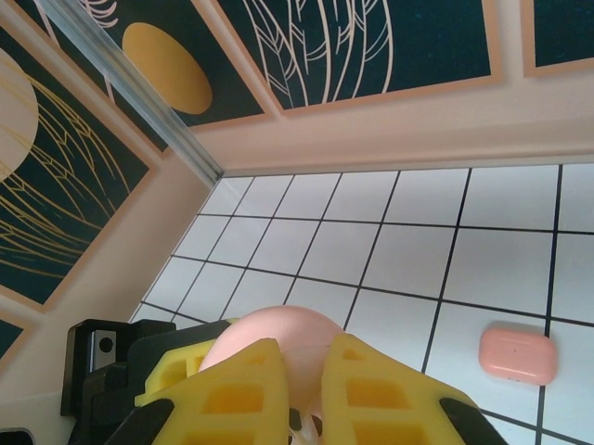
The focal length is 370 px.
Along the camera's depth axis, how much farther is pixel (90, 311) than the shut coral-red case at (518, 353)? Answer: 33 cm
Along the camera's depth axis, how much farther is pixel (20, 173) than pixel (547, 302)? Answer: 22 cm
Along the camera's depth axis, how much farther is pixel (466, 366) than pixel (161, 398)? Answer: 29 cm
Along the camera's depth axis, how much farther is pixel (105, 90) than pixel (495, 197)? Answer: 21 cm
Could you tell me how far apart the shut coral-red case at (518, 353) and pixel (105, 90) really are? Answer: 73 cm
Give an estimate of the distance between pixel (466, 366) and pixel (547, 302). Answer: 10 cm
